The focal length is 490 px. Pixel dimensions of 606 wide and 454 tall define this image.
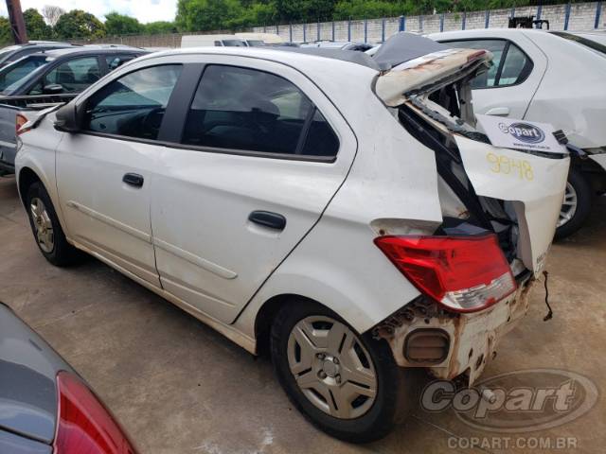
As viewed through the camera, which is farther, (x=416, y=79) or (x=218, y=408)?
(x=218, y=408)

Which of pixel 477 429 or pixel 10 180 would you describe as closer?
pixel 477 429

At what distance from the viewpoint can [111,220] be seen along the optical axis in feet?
9.82

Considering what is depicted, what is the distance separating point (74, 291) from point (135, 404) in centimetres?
147

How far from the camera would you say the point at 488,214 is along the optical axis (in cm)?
212

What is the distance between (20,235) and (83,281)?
1559 millimetres

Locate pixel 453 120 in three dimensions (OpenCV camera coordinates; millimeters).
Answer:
(671, -476, 2189)

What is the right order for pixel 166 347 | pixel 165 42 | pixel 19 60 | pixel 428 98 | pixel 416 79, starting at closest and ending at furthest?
pixel 416 79 < pixel 428 98 < pixel 166 347 < pixel 19 60 < pixel 165 42

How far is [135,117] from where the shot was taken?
292 cm

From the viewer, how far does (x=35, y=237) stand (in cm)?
409

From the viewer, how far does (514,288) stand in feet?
6.22

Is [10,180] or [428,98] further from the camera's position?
[10,180]

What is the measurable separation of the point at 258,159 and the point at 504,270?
1127 millimetres

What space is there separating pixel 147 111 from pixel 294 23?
43.5 metres

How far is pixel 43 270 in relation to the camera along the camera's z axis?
395 centimetres

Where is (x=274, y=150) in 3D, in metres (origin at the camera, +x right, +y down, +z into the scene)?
(-0.13, -0.34, 2.19)

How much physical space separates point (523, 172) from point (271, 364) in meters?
1.65

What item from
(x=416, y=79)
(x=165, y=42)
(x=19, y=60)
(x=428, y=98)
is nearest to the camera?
(x=416, y=79)

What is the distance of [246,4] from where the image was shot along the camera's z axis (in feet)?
196

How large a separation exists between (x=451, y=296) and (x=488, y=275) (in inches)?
7.8

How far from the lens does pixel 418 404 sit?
2320 millimetres

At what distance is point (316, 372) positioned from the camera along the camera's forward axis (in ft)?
7.04

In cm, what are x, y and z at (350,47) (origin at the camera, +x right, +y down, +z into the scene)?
(115, -433, 1180)
